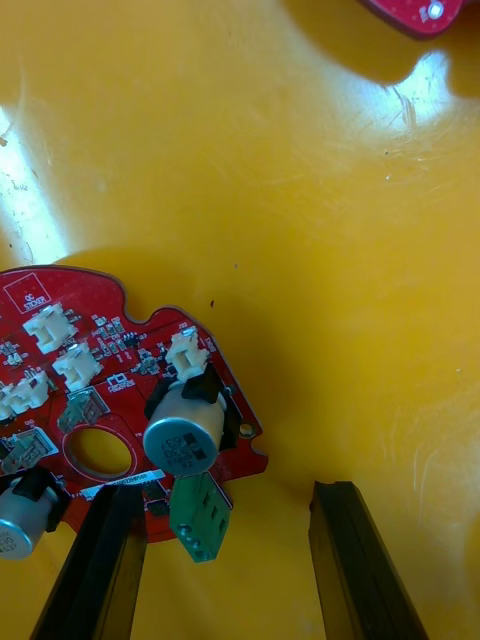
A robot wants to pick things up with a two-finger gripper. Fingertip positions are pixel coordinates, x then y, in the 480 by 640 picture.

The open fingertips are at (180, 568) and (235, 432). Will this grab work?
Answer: No

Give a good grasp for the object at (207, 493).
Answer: [[153, 518], [257, 488]]

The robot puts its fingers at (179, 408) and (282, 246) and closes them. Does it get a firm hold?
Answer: No

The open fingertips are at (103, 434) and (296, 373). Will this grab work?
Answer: Yes

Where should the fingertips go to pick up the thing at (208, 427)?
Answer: [[115, 419], [266, 373]]

